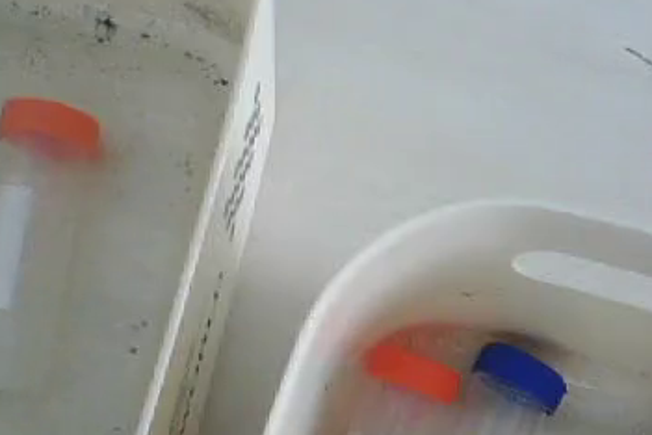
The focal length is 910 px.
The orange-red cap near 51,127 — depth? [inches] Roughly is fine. 14 in
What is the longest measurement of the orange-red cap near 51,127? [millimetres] 40 mm
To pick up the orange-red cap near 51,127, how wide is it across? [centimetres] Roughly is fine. 2 cm
